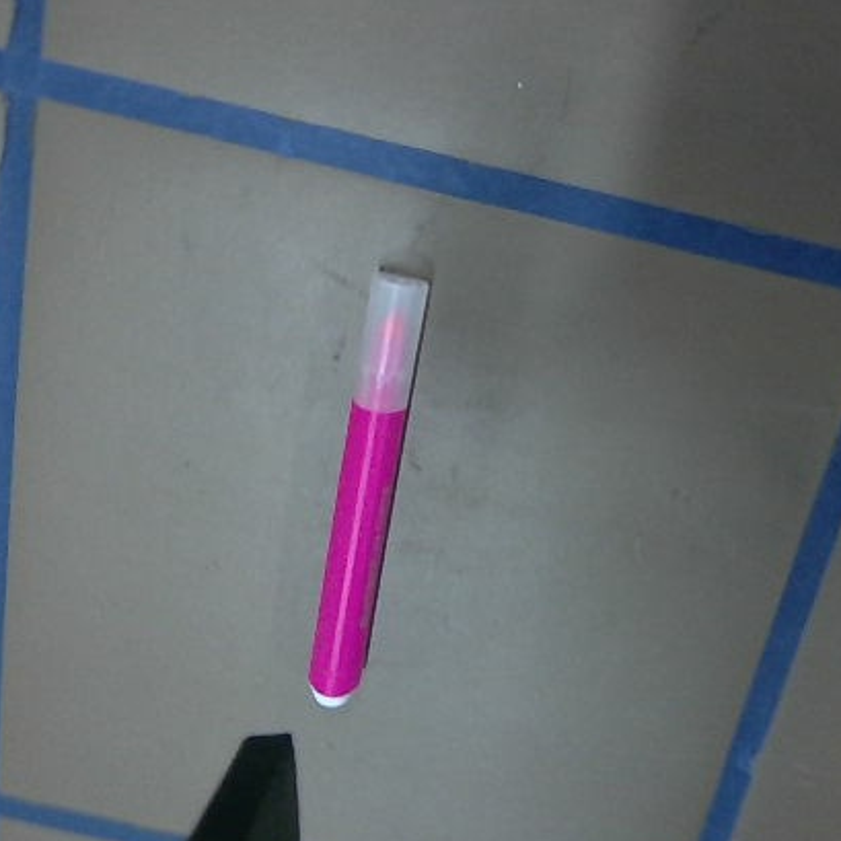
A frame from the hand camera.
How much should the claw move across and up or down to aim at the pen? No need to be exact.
0.05 m to the left and 0.01 m up in the end effector's frame.
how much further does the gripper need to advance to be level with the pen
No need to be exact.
About 0.11 m.
